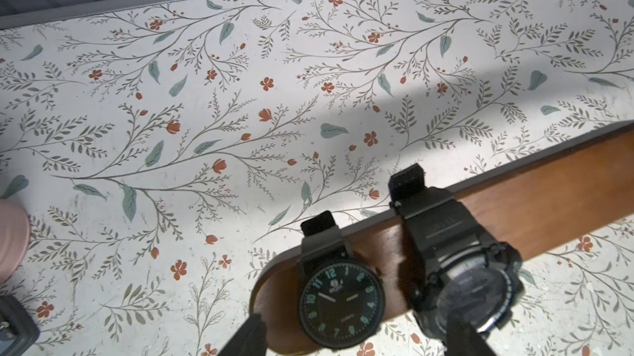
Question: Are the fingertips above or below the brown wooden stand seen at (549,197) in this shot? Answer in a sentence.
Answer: The fingertips appear below the brown wooden stand seen at (549,197) in the shot.

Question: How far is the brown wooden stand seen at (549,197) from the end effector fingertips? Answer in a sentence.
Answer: It measures 11.6 cm.

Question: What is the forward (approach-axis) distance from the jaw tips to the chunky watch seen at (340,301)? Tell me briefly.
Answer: Approximately 2.3 cm.

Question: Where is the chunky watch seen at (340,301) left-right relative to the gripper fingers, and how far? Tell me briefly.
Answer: About 0.4 cm left.

